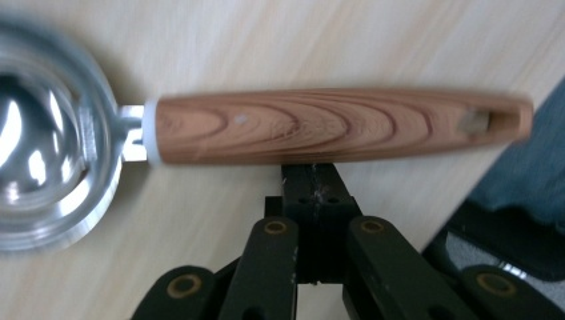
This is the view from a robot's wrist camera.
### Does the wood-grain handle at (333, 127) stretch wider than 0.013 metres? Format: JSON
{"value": true}

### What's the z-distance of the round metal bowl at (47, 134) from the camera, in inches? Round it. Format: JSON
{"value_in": 5}

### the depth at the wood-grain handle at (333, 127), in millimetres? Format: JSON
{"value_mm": 118}

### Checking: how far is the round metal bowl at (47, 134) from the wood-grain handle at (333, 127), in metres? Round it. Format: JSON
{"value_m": 0.12}

